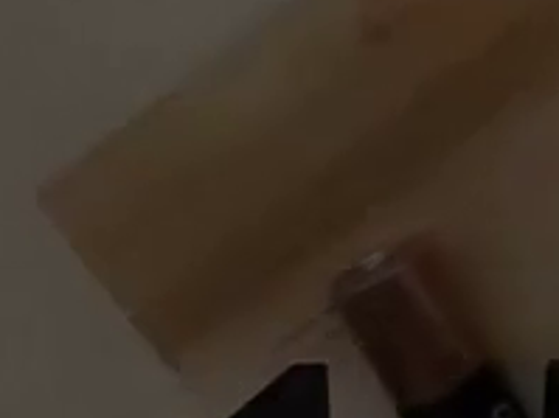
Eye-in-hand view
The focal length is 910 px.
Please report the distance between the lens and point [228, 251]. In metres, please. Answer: 0.116
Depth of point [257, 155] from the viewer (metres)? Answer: 0.113
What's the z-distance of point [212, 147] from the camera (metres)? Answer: 0.114
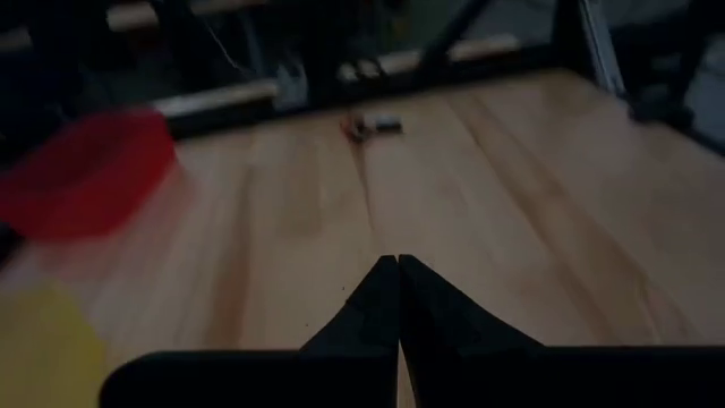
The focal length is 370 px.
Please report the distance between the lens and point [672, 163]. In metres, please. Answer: 0.344
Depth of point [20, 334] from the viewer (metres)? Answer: 0.261
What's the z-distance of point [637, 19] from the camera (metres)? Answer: 0.571
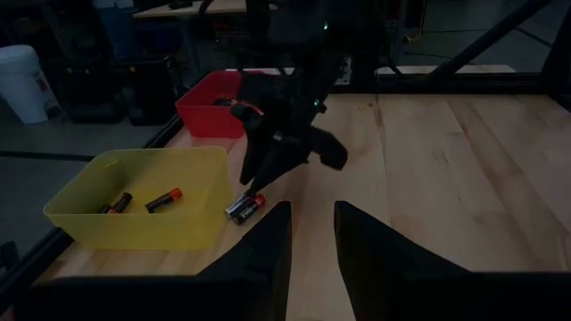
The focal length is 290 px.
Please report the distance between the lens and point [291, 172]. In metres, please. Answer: 0.441
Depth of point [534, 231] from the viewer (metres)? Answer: 0.319
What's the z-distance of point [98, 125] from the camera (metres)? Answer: 2.586
